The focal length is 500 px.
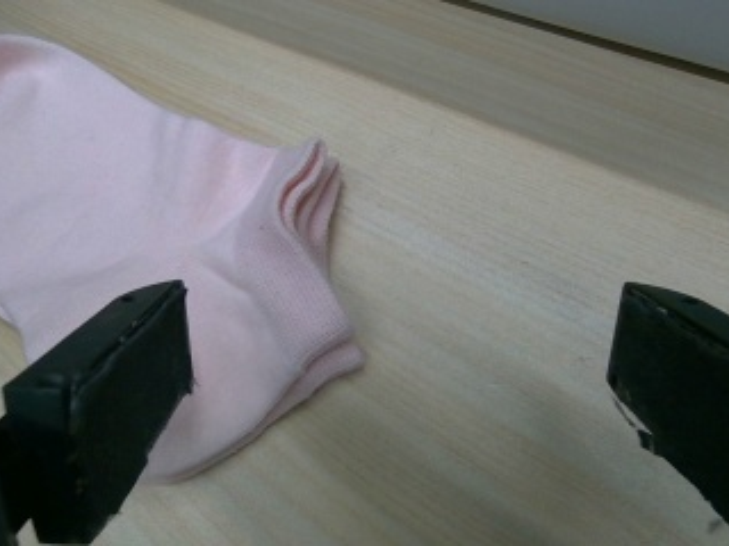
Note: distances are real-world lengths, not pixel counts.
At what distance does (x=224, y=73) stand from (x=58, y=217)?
0.253 feet

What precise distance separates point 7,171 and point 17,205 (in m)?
0.015

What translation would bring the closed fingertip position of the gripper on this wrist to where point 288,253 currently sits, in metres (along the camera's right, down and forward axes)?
(-0.027, -0.012, 0.019)

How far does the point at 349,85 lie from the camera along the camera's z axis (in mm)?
171

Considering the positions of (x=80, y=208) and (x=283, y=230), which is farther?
(x=80, y=208)

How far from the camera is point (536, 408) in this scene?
0.119m

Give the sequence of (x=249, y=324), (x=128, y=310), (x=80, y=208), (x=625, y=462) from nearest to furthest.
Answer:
(x=128, y=310)
(x=625, y=462)
(x=249, y=324)
(x=80, y=208)

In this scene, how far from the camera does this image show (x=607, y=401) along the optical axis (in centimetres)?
11.8

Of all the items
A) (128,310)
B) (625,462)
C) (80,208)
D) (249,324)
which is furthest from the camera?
(80,208)

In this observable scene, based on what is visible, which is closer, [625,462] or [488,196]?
[625,462]

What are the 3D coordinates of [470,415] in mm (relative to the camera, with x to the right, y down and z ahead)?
(26, 35, 121)

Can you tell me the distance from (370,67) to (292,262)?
83 mm

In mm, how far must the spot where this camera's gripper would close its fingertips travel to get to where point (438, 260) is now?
31

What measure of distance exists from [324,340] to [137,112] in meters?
0.107

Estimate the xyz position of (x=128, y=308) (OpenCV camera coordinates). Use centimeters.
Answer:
(-3.8, 0.6, 7.9)

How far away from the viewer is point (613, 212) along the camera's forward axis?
137 millimetres

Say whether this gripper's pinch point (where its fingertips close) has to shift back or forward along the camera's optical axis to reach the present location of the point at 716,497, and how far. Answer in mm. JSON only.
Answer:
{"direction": "back", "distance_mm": 44}

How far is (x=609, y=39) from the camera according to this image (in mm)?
158

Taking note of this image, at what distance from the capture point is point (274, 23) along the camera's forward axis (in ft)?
0.621

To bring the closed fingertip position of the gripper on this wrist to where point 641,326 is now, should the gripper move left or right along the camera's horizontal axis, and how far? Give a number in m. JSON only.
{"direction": "right", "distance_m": 0.039}

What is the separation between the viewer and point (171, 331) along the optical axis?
3.30 inches

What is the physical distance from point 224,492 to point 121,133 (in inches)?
4.73

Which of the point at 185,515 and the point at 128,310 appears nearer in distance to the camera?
the point at 128,310

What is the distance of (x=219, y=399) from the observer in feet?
0.415

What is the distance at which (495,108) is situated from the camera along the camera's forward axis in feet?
0.517

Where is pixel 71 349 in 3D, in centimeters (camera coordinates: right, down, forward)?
(-4.0, 1.0, 6.6)
